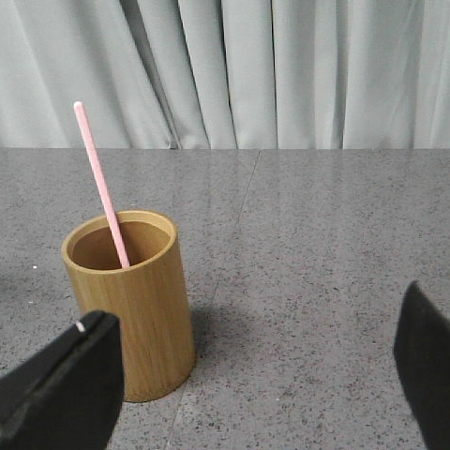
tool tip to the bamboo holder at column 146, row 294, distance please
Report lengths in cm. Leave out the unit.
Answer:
21.6
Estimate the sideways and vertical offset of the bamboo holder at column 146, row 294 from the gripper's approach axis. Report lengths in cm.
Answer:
left: 7.3 and down: 9.3
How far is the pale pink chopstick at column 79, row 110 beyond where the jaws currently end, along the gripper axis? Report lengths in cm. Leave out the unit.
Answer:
25.5
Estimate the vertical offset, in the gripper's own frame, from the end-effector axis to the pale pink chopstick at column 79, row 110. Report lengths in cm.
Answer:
up: 2.2
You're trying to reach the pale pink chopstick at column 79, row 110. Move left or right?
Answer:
left
